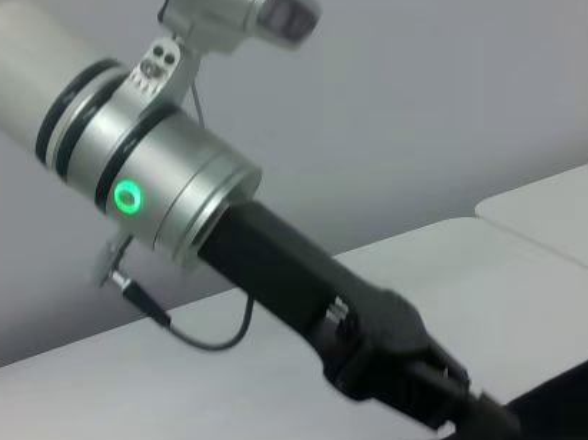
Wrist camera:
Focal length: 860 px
Prompt: Is the spot at pixel (173, 380) more remote from the camera than the spot at pixel (221, 185)? Yes or no?
Response: Yes.

Prompt: Does the camera see the spot at pixel (491, 279) from a shorter distance than the spot at pixel (548, 432)? Yes or no?
Response: No.

Prompt: Of the spot at pixel (551, 279) and the spot at pixel (397, 127), is the latter farther from the camera? Yes or no?
Response: Yes.

Prompt: Along the viewing direction, how far away is the spot at pixel (108, 189)?
Response: The spot at pixel (108, 189) sits about 15.7 inches away.

Prompt: Distance from the spot at pixel (551, 279) to the spot at pixel (108, 189)?
Response: Estimated: 15.3 inches.

